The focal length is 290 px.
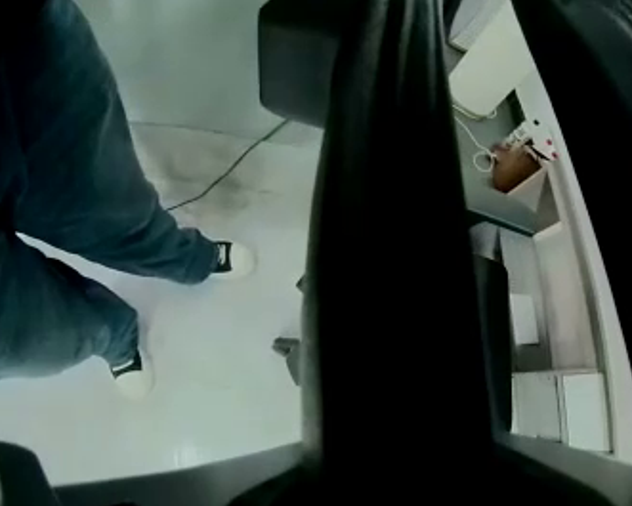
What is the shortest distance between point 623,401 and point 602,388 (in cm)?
6.3

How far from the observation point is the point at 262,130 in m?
0.980

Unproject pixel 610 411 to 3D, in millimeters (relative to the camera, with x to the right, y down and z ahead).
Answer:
(660, 372, 374)

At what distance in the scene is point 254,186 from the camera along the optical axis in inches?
46.66

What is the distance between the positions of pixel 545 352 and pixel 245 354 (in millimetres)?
1133

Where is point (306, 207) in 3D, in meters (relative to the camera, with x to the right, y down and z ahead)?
(-0.042, -0.187, 1.223)

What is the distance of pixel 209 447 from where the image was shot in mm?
842

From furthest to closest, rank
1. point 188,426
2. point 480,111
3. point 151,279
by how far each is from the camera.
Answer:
1. point 480,111
2. point 151,279
3. point 188,426

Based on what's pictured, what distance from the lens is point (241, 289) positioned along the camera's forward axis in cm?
105.8

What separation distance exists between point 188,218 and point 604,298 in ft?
4.452

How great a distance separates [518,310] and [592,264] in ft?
1.439

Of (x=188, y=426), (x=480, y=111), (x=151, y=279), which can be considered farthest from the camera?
(x=480, y=111)

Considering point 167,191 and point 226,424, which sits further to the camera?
point 167,191

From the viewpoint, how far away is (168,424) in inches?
33.55

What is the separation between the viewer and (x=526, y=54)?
973 millimetres

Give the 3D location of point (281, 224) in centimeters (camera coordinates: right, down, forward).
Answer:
(-13.4, -11.1, 117.5)

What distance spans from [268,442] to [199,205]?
0.873 meters

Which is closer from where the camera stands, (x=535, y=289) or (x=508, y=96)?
(x=535, y=289)

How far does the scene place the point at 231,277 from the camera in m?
1.060

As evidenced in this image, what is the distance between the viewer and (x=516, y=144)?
110.9 cm

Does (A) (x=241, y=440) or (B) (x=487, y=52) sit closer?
(A) (x=241, y=440)

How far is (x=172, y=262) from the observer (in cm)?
86.0

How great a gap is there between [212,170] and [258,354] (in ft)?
2.242
